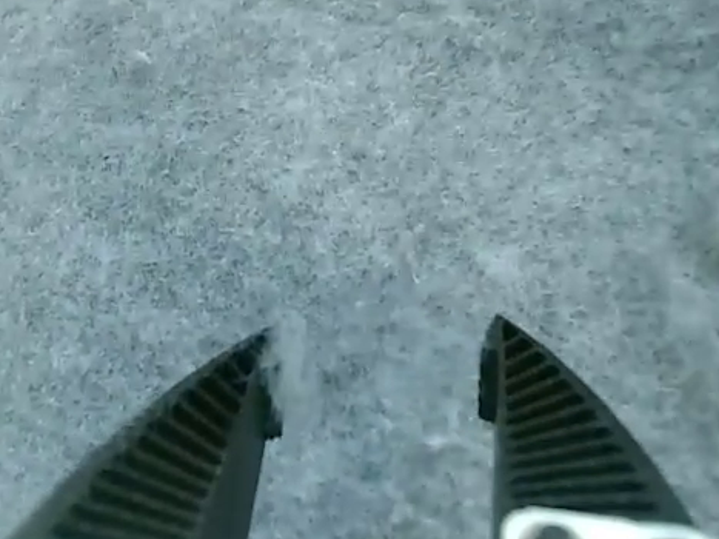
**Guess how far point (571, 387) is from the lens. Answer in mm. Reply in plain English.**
The depth is 109 millimetres.

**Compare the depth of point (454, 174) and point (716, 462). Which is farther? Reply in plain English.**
Point (454, 174) is further.

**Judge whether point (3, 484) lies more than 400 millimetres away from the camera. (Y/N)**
N.

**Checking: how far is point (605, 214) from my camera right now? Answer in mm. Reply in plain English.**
Point (605, 214) sits about 161 millimetres away.

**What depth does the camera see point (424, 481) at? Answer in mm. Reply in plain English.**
Roughly 151 millimetres from the viewpoint.

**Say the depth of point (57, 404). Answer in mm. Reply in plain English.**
It's about 172 millimetres away.

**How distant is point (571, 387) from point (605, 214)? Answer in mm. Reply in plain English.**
About 65 millimetres, straight-line.

